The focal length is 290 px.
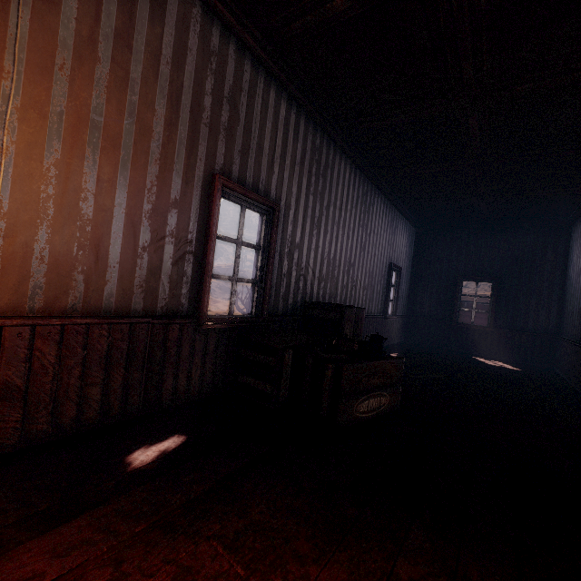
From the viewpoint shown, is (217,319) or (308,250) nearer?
(217,319)

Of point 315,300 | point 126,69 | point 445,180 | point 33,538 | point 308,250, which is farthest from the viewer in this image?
point 445,180

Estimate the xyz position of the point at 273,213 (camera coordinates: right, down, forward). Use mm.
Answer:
(-212, -969, 3668)

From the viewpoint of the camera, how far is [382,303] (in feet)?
25.3

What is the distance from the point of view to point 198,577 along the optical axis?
1.21 m

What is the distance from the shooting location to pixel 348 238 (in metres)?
5.62

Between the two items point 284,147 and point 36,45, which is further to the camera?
point 284,147

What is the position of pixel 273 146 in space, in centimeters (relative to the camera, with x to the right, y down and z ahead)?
(-21, -180, 364)

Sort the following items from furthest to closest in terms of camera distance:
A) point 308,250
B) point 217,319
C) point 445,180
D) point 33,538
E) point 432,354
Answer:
point 432,354 → point 445,180 → point 308,250 → point 217,319 → point 33,538

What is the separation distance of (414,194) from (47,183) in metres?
7.27

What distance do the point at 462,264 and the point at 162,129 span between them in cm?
911

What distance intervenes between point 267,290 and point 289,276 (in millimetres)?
596

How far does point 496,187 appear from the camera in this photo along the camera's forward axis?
626 centimetres

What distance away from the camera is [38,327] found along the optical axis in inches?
74.7

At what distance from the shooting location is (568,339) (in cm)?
661

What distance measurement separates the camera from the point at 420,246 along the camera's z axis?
31.8 ft

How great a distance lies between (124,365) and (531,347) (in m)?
9.63

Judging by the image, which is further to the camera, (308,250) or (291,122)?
(308,250)

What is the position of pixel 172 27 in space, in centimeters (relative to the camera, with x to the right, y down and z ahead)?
(-100, -223, 246)

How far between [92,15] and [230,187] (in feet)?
4.96

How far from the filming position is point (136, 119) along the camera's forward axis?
90.5 inches

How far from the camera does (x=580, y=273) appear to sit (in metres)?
6.27

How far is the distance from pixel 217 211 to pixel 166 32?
1.48 meters
